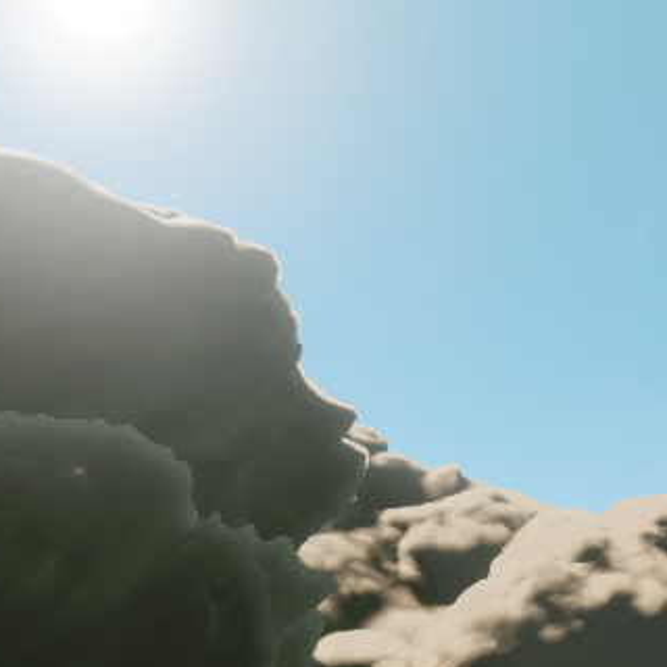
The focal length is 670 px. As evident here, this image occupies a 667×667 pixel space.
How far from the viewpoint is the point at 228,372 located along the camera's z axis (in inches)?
1566

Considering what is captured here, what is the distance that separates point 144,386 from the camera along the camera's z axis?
36699mm

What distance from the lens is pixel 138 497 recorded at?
55.5 feet

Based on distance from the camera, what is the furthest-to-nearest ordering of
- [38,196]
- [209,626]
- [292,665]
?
[38,196] → [292,665] → [209,626]

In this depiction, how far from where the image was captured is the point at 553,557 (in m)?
78.4

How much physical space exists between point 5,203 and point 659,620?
7070 centimetres

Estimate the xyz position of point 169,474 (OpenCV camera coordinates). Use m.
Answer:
(-4.20, 3.70, 18.32)

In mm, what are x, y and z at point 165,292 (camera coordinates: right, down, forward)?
(-8590, -2158, 36149)

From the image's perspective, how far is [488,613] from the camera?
73.7m

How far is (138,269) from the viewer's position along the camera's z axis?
37.3 meters

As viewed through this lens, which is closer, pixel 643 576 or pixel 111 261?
pixel 111 261

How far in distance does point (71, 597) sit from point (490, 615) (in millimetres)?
67360

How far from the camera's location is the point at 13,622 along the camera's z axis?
15.0 meters

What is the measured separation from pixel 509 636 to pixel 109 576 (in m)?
65.4

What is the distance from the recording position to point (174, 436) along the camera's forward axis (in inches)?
1515

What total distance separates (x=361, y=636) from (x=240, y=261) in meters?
52.5

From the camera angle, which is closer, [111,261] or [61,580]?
[61,580]

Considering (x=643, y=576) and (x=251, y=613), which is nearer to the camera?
(x=251, y=613)

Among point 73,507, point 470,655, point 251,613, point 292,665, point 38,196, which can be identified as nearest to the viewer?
point 73,507

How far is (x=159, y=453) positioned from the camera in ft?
62.9

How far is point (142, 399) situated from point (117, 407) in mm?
2084

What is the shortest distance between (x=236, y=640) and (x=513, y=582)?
222ft

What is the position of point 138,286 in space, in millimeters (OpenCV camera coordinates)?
(-9791, -2436, 35518)
